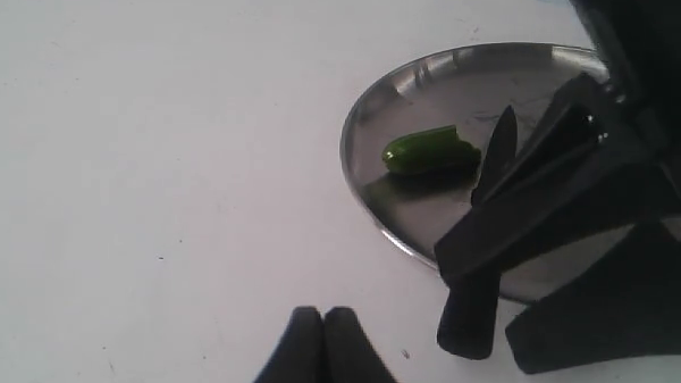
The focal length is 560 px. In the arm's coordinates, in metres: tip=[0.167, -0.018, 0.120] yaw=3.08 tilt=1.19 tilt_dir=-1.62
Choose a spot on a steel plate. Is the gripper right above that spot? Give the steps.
Steel plate: pixel (443, 82)
Where the gripper would land: below the image
Error right in the image ≈ 0.093 m
Error up in the image ≈ 0.313 m
Image right, in the arm's axes = (cos(yaw), sin(yaw)) = (cos(3.08), sin(3.08)) = (-0.998, 0.062)
Image up, in the arm's axes = (-sin(yaw), cos(yaw)) = (-0.062, -0.998)
Move = error right × image right + error up × image up = 0.093 × (-0.998, 0.062) + 0.313 × (-0.062, -0.998) = (-0.112, -0.307) m
Target = tip + move = (0.167, -0.018) + (-0.112, -0.307) = (0.055, -0.325) m
Length of the move = √((-0.112)² + (-0.307)²) = 0.327 m
Lined up (within 0.02 m)? 0.327 ≥ 0.02, so no
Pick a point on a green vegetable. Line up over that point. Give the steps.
Green vegetable: pixel (431, 153)
Where the gripper would land: below the image
Error right in the image ≈ 0.066 m
Error up in the image ≈ 0.206 m
Image right, in the arm's axes = (cos(yaw), sin(yaw)) = (cos(3.08), sin(3.08)) = (-0.998, 0.062)
Image up, in the arm's axes = (-sin(yaw), cos(yaw)) = (-0.062, -0.998)
Move = error right × image right + error up × image up = 0.066 × (-0.998, 0.062) + 0.206 × (-0.062, -0.998) = (-0.079, -0.201) m
Target = tip + move = (0.167, -0.018) + (-0.079, -0.201) = (0.088, -0.219) m
Length of the move = √((-0.079)² + (-0.201)²) = 0.216 m
Lined up before moving (within 0.02 m)? 0.216 ≥ 0.02, so no
